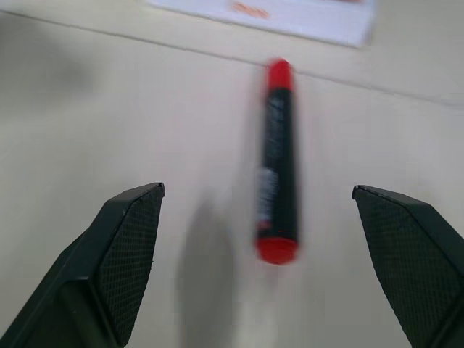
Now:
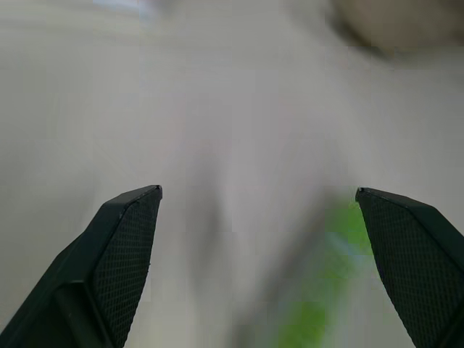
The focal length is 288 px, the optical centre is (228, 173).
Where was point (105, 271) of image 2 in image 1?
on the gripper
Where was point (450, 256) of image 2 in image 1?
on the gripper
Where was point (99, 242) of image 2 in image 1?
on the gripper
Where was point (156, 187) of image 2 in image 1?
on the gripper
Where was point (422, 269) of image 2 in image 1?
on the gripper
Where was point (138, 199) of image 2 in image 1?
on the gripper
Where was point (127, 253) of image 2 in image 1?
on the gripper
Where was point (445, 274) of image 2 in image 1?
on the gripper
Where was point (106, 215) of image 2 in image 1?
on the gripper
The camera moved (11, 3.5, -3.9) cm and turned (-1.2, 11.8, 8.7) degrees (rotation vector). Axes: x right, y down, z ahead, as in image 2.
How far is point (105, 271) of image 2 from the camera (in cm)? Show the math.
Same point in image 1: it moves with the camera, so can't triangulate
Depth: about 6.1 cm
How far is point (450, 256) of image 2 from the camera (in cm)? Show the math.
Same point in image 1: it moves with the camera, so can't triangulate
Depth: about 6.0 cm
